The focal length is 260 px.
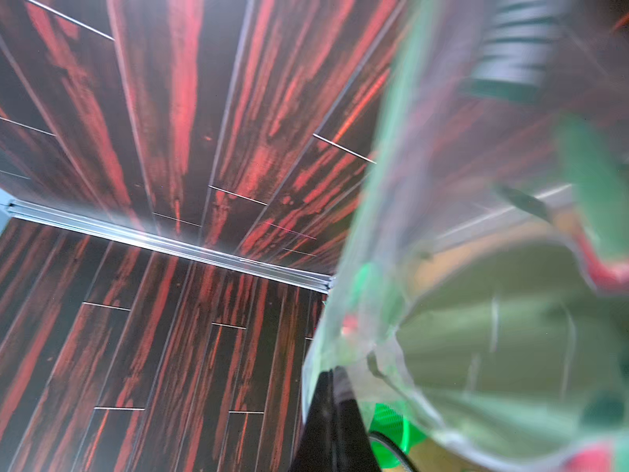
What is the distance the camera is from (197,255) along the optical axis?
892 mm

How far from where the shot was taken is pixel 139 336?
78.6cm

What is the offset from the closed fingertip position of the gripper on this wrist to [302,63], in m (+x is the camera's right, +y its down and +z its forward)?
(-0.016, -0.213, 0.171)

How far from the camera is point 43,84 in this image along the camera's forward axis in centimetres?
33.2

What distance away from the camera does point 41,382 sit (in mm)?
679

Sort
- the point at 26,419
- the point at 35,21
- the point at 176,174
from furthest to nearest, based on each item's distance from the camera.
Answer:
the point at 26,419
the point at 176,174
the point at 35,21

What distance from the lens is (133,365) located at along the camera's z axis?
29.97 inches

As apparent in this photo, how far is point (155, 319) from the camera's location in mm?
812

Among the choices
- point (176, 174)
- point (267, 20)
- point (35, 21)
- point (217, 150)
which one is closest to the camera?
point (267, 20)

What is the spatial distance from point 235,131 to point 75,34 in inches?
6.63

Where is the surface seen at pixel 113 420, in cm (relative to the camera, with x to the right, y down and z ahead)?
(-52.5, 44.8, 71.4)

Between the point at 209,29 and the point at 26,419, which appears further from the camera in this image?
the point at 26,419

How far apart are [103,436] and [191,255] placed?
47.6cm

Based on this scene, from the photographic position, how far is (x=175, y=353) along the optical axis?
810 millimetres

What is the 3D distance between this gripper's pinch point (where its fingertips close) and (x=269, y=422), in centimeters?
93.8

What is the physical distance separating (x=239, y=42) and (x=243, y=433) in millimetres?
949

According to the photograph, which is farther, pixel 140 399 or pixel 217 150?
pixel 140 399

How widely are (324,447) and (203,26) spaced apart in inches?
12.19

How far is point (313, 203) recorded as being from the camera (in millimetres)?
515

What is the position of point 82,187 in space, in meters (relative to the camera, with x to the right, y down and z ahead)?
(-0.490, -0.095, 0.577)

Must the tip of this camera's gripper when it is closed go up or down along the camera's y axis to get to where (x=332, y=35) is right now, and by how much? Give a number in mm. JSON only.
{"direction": "up", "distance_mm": 221}

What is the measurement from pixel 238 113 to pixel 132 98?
13.0 centimetres

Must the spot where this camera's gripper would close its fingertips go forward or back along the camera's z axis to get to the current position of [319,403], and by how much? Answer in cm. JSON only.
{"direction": "back", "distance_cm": 1.9}

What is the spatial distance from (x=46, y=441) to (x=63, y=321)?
0.829 ft

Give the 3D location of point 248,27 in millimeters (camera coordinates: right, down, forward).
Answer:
(-60, -177, 242)

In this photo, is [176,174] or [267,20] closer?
[267,20]

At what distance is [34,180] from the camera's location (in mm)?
575
